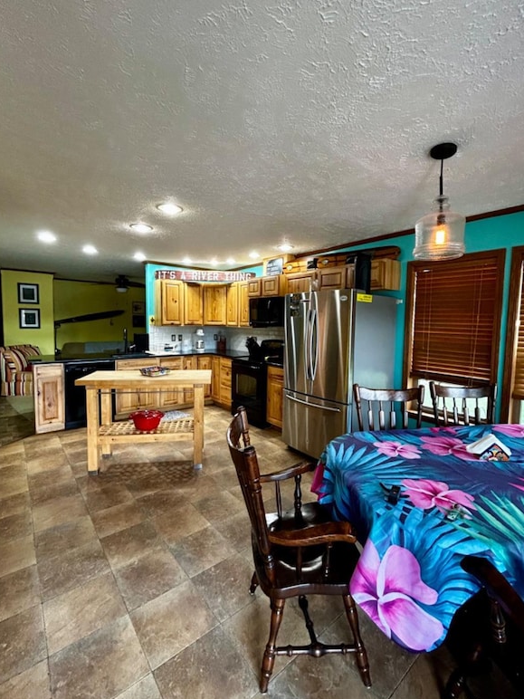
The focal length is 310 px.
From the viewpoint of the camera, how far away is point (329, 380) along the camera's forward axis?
10.3 feet

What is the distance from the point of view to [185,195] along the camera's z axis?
8.02 ft

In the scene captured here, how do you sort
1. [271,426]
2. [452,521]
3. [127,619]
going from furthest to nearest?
[271,426], [127,619], [452,521]

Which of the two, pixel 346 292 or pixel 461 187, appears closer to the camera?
pixel 461 187

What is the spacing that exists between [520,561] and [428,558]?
0.28 meters

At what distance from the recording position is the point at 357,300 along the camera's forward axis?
2946mm

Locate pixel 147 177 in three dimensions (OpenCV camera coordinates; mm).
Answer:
(-799, -1201, 2162)

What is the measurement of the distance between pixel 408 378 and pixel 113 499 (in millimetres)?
3068

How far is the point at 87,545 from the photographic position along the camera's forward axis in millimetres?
2086

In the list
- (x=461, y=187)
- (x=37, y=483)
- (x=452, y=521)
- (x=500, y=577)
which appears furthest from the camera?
(x=37, y=483)

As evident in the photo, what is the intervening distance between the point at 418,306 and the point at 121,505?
335 centimetres

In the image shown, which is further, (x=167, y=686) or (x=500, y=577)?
(x=167, y=686)

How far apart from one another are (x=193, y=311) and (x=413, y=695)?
512 cm

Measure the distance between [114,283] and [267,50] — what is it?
8495 mm

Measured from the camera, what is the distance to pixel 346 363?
2.99m

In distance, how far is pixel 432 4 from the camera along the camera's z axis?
91cm

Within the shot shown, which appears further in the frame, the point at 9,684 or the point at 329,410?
the point at 329,410

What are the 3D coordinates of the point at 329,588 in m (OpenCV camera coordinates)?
(0.27, 0.93, 1.23)

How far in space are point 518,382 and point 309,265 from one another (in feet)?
8.38

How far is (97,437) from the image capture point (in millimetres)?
3000

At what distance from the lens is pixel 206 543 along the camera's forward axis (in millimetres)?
2109

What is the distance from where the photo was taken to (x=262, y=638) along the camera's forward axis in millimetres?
1474

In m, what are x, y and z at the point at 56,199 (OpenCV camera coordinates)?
(-1.71, -1.26, 2.61)
